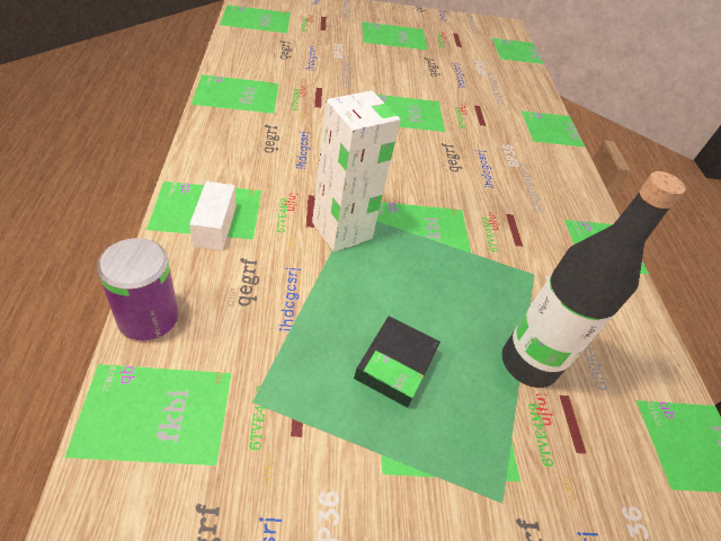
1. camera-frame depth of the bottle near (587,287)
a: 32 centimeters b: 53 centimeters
b
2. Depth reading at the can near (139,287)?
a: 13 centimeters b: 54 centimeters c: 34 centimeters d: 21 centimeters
b
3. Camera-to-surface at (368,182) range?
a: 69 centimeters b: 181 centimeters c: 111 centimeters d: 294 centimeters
a
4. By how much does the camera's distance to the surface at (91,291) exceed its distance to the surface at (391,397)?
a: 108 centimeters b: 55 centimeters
a
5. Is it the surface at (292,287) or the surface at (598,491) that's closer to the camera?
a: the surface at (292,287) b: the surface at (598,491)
b
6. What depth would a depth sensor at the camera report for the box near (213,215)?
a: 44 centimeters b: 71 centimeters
b
